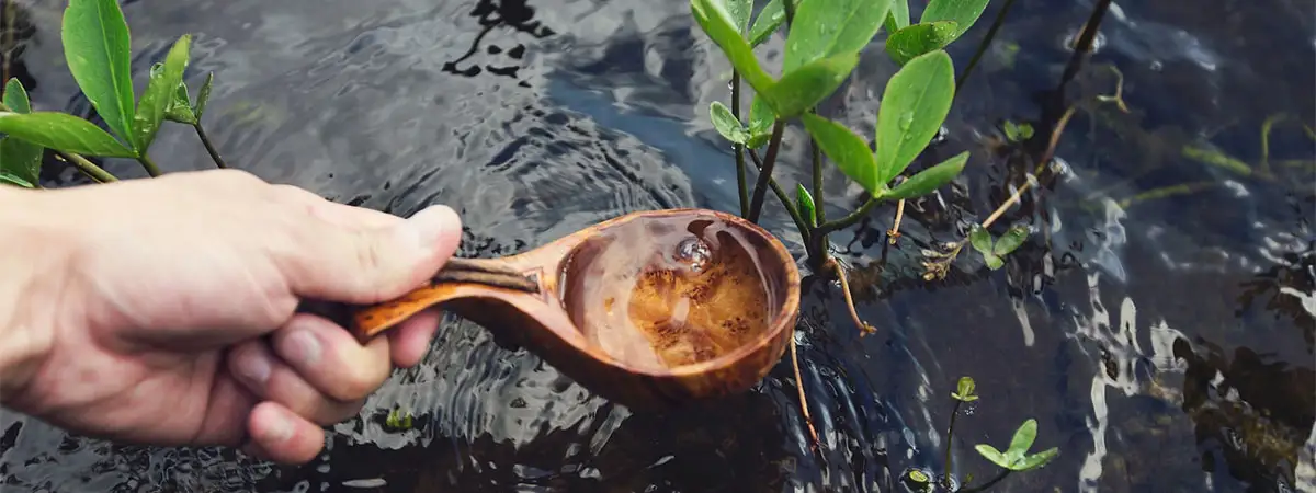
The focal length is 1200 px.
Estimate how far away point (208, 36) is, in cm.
62.1
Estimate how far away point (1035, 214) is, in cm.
53.7
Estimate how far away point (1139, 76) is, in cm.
58.3
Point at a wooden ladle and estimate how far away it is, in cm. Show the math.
Position in the image: (632, 304)
Endpoints: (355, 308), (797, 304)
Size in pixels = √((797 - 355)² + (308 - 304)²) = 442 px
Actual size ≈ 16.6 cm
Depth = focal length × actual size / size in pixels = 1200 × 16.6 / 442 = 45.1 cm
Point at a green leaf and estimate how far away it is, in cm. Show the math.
Position in the image: (914, 111)
Endpoints: (882, 180), (941, 50)
Size in pixels = √((941 - 882)² + (180 - 50)²) = 143 px
Actual size ≈ 4.6 cm
Depth = focal length × actual size / size in pixels = 1200 × 4.6 / 143 = 38.6 cm
